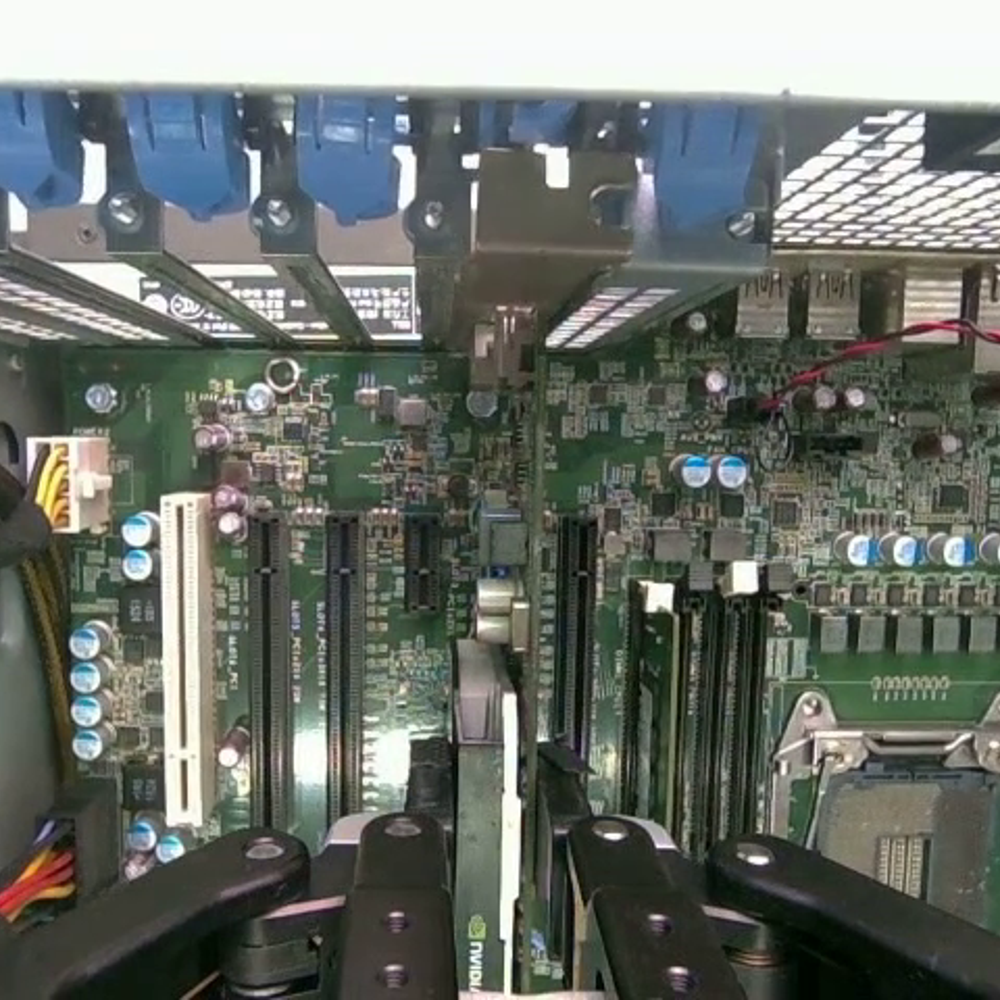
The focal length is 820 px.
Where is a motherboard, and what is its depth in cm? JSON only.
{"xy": [788, 480], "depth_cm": 22.1}
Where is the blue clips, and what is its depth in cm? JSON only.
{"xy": [186, 146], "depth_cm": 9.3}
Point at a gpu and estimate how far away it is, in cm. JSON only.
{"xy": [490, 730], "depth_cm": 13.8}
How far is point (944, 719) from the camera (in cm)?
22.7
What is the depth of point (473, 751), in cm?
13.5
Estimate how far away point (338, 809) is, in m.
0.224
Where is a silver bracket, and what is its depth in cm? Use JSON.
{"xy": [517, 209], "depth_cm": 10.6}
